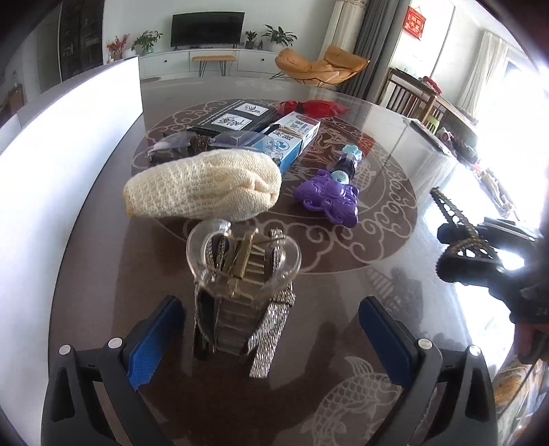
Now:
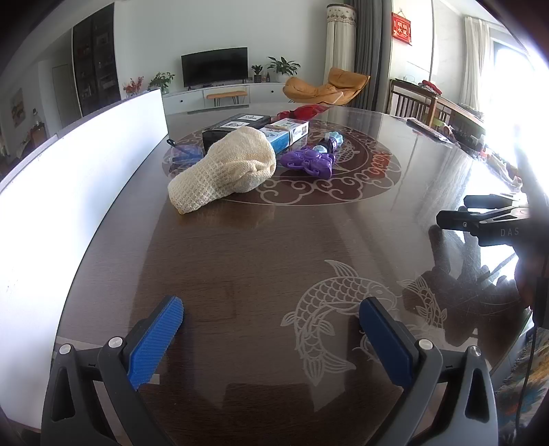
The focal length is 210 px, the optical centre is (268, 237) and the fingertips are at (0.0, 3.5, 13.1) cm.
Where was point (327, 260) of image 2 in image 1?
[347, 358]
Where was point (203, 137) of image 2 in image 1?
[187, 130]
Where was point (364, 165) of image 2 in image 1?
[382, 198]
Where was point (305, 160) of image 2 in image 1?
[326, 199]
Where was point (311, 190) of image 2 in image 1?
[330, 245]
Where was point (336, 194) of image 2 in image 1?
[358, 252]
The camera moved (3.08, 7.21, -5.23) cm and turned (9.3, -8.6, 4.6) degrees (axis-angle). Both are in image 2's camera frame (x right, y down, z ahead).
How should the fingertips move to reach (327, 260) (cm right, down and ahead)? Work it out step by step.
In image 1: (347, 358)
Lens distortion: too large to triangulate
Depth by eye ~ 14.0 cm
Right of the camera = (x - centre x) * depth / focal length = (327 - 268) * 14.0 / 210 = 3.9 cm
Down from the camera = (y - centre y) * depth / focal length = (260 - 237) * 14.0 / 210 = 1.5 cm
Offset = (right, down, depth) - fingertips = (3.9, 1.5, 14.0) - (0.0, 3.5, 13.1) = (3.9, -2.0, 0.9) cm
Between the fingers? maybe
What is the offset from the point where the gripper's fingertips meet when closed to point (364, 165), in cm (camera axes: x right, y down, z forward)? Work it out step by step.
In image 1: (382, 198)
Lens distortion: significant, but it mostly cancels in the depth
Without the rotation = (382, 198) rotated by (-9.3, 8.6, -4.6) degrees = (421, 219)
Shift in x = 421 - 364 = 57 px
Pixels from centre = 421 - 268 = 153 px
Depth = (focal length * move right - pixels from centre * move ahead) / shift = (210 * 3.08 - 153 * (-5.23)) / 57 = (646.8 - (-800.19)) / 57 = 1446.99 / 57 = 25.4 cm
Right of the camera ~ 13.0 cm
Down from the camera ~ -9.8 cm
Offset = (right, down, depth) - fingertips = (13.0, -9.8, 25.4) - (0.0, 3.5, 13.1) = (13.0, -13.3, 12.3) cm
Between the fingers? no
